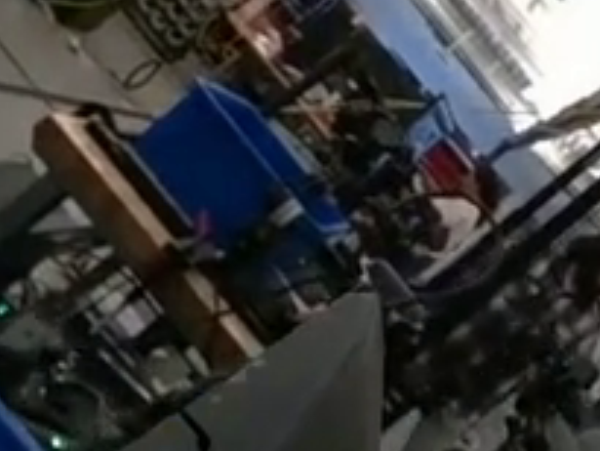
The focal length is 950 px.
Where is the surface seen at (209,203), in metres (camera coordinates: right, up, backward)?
(-0.180, 0.049, -2.079)

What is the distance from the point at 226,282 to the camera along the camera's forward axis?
1.912 metres

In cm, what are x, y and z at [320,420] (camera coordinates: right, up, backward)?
(0.2, -1.5, -7.7)

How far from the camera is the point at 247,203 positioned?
2.058m

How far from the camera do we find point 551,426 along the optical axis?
1709 millimetres

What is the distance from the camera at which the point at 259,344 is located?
6.032 feet

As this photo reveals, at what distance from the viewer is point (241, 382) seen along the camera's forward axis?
0.082 metres

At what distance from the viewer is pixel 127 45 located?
5520 millimetres

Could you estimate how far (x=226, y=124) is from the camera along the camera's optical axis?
2.117 meters

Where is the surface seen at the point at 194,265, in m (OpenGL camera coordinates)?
(-0.188, -0.072, -1.873)

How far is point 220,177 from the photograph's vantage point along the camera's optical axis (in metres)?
2.090

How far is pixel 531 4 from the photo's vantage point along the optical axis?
202.07 inches
